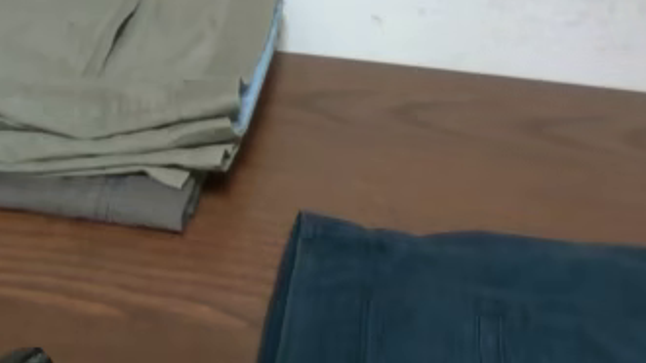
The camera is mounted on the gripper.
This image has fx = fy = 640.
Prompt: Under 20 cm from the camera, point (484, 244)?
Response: No.

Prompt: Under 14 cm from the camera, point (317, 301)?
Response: No.

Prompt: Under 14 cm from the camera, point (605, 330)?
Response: No.

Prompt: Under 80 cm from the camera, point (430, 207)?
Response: Yes.

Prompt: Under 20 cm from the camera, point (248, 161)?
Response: No.

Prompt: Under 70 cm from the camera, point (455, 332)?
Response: Yes.

